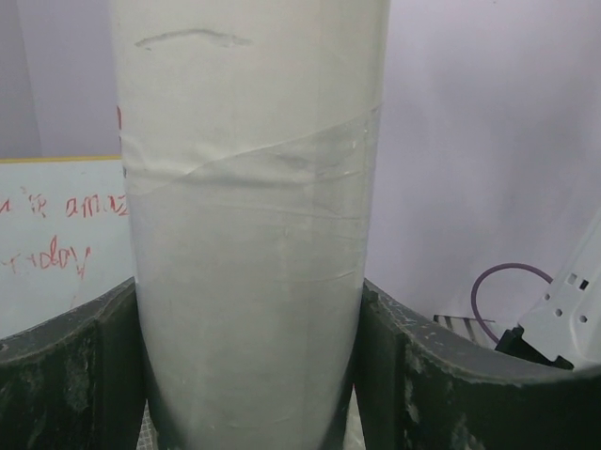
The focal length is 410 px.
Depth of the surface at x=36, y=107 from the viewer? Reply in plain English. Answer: The camera is 26.9 in from the surface at x=36, y=107.
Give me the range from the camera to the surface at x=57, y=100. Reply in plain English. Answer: Its depth is about 26.5 in.
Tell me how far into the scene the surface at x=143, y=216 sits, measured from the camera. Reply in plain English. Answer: Looks like 3.6 in.
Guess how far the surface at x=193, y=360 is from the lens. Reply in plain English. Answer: I'd estimate 3.8 in.
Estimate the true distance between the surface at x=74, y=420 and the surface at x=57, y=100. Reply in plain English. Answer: Roughly 29.6 in in a straight line.
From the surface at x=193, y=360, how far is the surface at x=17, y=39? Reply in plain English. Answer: Around 30.6 in, point to point.
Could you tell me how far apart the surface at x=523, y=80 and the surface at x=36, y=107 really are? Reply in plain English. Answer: Best guess: 30.4 in.
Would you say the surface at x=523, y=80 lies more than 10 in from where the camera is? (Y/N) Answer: Y
